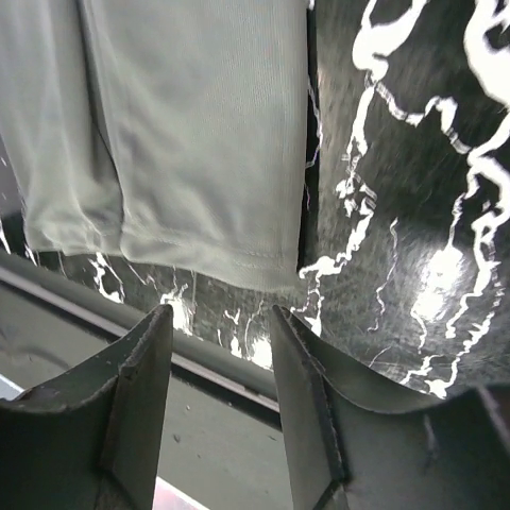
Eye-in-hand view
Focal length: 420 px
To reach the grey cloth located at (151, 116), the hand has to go left.
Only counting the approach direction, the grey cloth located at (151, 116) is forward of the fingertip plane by 0.127 metres.
